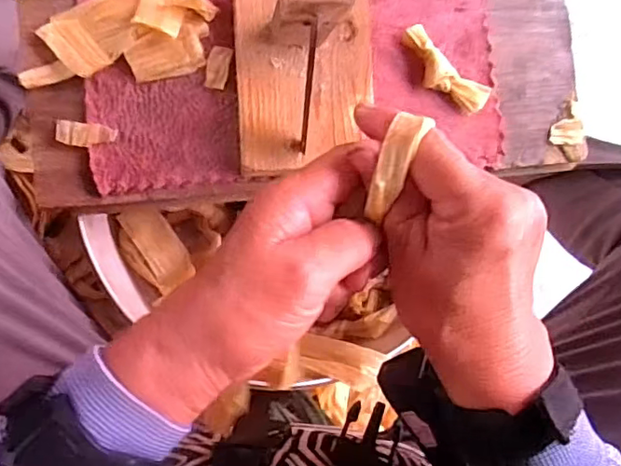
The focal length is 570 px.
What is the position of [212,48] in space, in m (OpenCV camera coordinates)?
(-0.066, -0.124, 0.384)

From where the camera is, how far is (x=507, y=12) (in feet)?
1.368

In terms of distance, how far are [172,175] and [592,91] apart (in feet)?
2.441

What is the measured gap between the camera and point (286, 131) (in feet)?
1.223

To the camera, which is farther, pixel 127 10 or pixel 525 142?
pixel 525 142

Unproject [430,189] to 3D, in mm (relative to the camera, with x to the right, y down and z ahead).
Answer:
(51, -18, 242)

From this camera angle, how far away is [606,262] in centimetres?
42.2

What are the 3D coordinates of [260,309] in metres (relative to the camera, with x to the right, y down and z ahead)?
(-0.020, 0.030, 0.226)

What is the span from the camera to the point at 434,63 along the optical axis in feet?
1.285

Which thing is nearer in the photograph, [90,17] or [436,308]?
[436,308]

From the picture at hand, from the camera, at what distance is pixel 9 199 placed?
0.373 meters

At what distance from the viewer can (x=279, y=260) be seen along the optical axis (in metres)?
0.227

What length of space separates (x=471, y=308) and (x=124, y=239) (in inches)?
12.31

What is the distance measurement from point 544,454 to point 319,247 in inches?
5.68

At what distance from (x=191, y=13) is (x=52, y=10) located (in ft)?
0.301

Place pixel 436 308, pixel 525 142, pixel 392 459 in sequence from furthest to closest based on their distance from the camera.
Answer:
pixel 525 142 > pixel 392 459 > pixel 436 308

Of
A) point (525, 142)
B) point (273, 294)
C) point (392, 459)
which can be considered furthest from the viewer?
point (525, 142)

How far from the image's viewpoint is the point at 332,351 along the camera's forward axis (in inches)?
16.86

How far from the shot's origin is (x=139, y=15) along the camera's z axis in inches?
14.38

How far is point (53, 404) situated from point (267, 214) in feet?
0.375

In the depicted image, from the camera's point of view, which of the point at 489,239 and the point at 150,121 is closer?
the point at 489,239

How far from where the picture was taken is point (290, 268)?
226 mm

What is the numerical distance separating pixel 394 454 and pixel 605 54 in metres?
0.745
